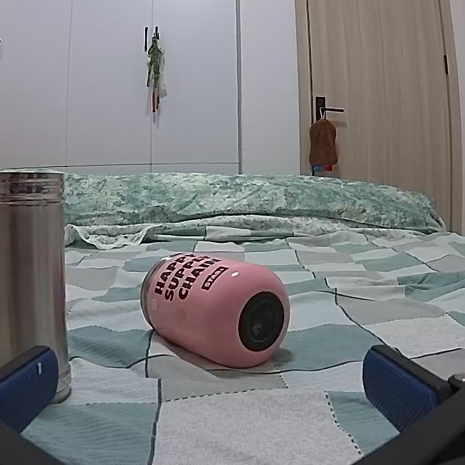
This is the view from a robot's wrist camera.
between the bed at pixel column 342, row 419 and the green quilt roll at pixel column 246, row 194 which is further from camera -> green quilt roll
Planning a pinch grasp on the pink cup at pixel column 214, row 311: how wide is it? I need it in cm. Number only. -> 7.4
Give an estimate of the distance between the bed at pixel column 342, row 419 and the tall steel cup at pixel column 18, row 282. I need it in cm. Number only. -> 19.6
